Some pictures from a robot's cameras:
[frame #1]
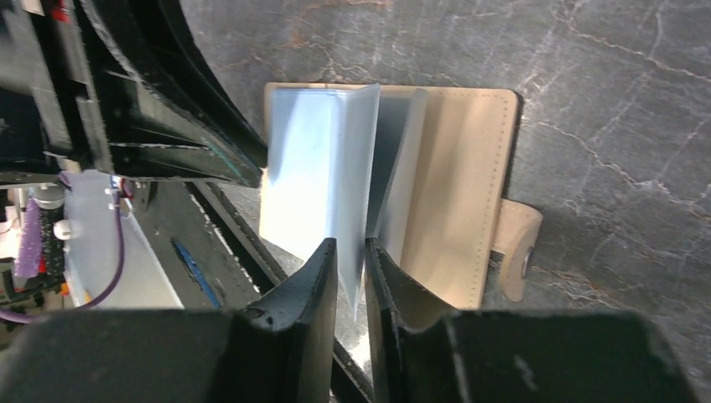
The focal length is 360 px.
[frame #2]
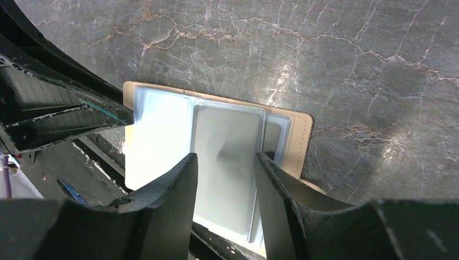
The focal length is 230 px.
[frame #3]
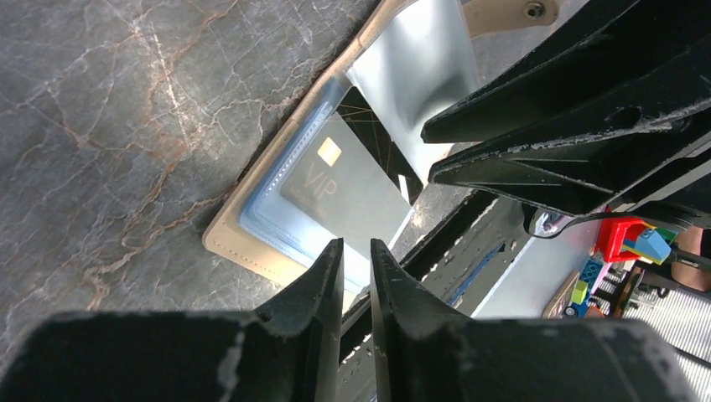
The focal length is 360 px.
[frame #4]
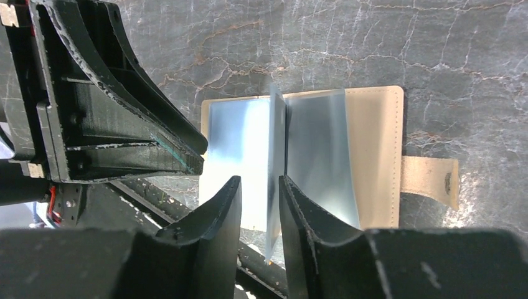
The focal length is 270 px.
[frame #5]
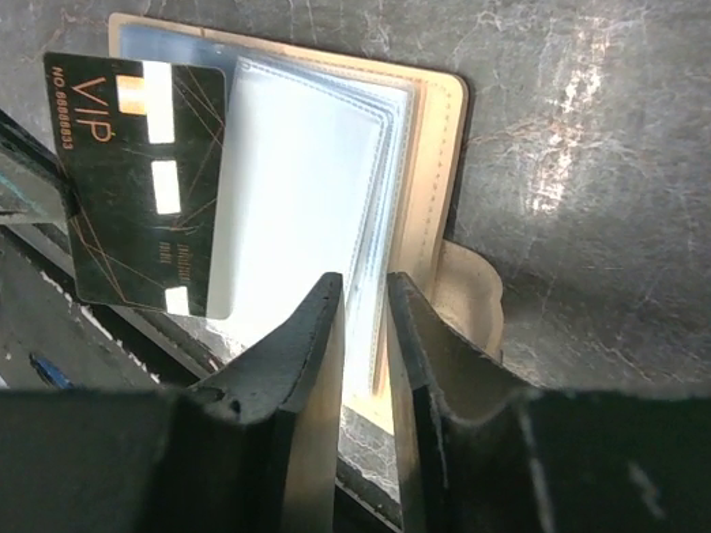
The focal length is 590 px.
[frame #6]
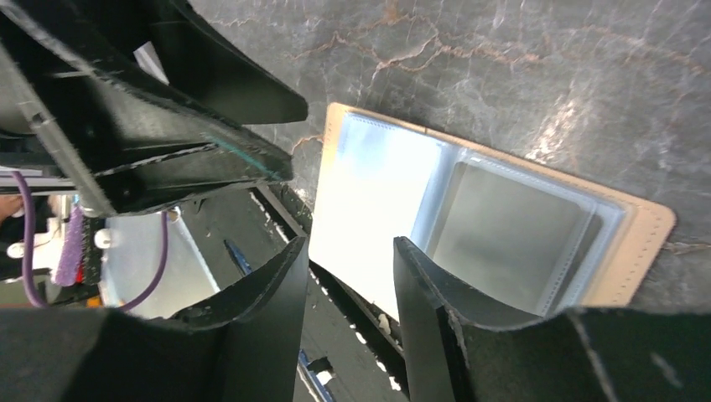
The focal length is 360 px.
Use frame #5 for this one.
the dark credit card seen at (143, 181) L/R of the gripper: left
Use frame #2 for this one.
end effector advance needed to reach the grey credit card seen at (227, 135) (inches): 0.8
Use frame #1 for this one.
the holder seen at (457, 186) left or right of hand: right
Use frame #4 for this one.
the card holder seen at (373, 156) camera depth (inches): 6.6
